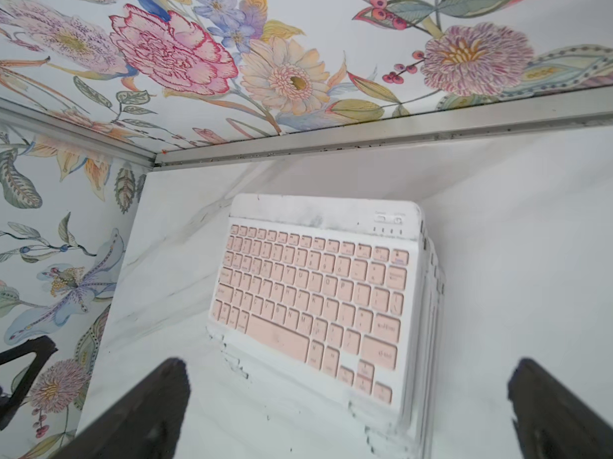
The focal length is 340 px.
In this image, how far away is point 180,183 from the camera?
63.8 centimetres

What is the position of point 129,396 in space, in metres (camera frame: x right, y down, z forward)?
(-0.040, 0.035, 0.087)

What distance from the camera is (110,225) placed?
0.775m

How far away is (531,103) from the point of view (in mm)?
265

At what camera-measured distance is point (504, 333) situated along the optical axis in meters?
0.241

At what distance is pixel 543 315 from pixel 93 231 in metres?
0.804

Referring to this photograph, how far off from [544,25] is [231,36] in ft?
0.864

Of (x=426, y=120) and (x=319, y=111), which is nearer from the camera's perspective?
(x=426, y=120)

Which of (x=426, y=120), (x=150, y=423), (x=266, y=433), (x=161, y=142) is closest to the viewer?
(x=150, y=423)

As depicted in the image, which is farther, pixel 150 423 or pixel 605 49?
pixel 605 49

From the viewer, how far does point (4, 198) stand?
0.658 metres

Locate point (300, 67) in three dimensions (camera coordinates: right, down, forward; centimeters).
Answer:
(-0.5, -15.5, 33.0)

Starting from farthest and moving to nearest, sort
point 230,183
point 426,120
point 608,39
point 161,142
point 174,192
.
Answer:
point 161,142, point 174,192, point 230,183, point 426,120, point 608,39

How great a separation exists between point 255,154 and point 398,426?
397 mm

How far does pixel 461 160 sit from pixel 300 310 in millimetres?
196

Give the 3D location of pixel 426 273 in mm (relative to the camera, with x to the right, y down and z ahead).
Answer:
(94, 31, 254)

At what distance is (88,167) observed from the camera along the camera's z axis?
0.736 m

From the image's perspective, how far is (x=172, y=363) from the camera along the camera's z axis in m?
0.099

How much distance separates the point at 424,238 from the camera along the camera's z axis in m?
0.252

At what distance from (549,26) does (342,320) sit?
10.27 inches

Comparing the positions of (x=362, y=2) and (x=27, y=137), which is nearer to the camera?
(x=362, y=2)

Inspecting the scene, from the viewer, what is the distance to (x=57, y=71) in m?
0.472

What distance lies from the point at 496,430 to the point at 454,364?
4.6cm
